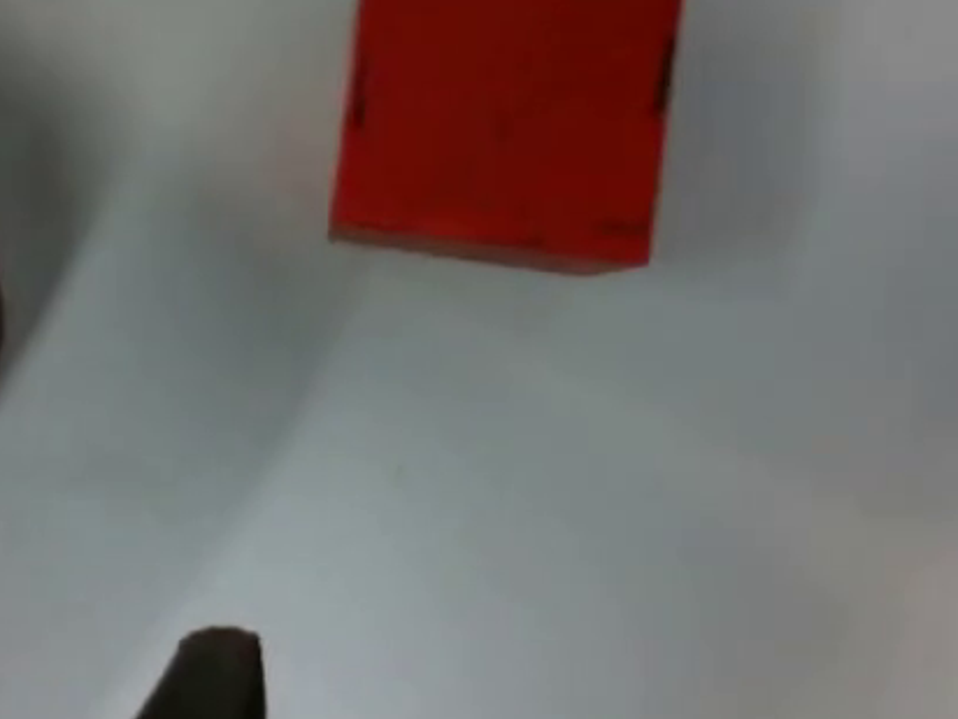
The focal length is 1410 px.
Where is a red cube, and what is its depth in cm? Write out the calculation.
Pixel: (510, 50)
Endpoints: (352, 76), (664, 117)
Size in the image = √((664 − 352)² + (117 − 76)²) = 315 px
Physical size ≈ 4.9 cm
Depth = focal length × physical size ÷ size in the image = 1410 × 4.9 ÷ 315 = 21.9 cm
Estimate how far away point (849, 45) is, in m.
0.271
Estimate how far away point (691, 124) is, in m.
0.270
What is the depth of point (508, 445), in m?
0.268
